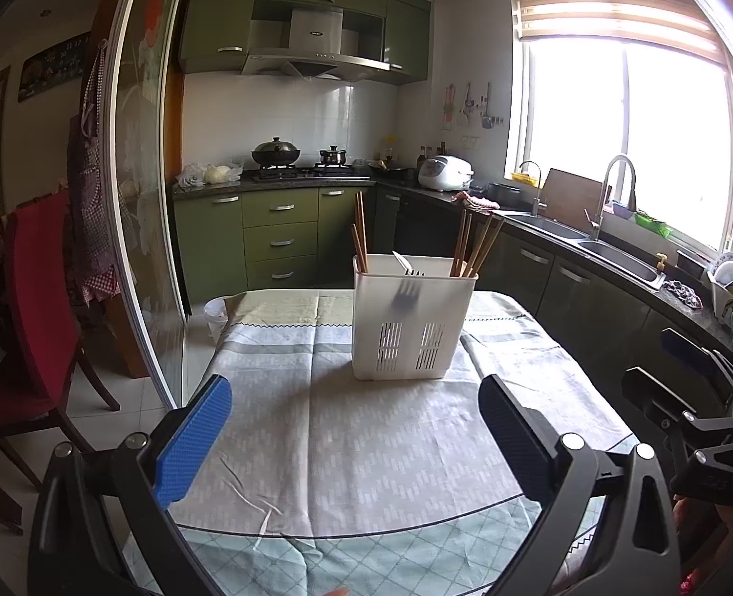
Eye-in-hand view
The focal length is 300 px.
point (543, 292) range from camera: 96.7 cm
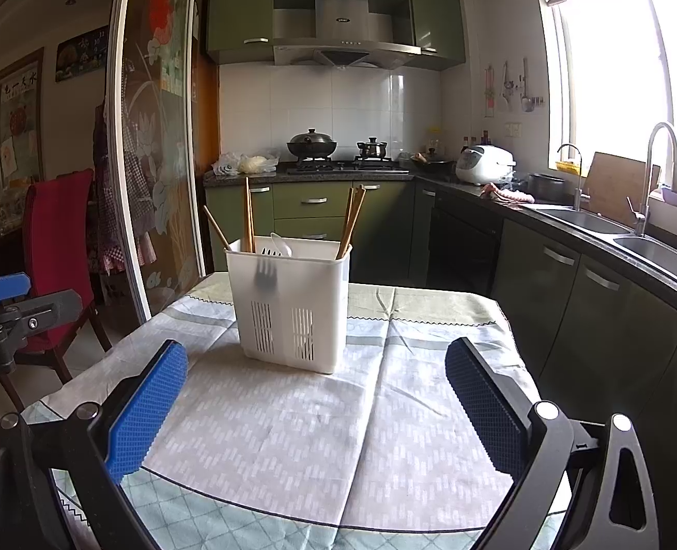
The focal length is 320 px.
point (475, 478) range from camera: 24.0 cm
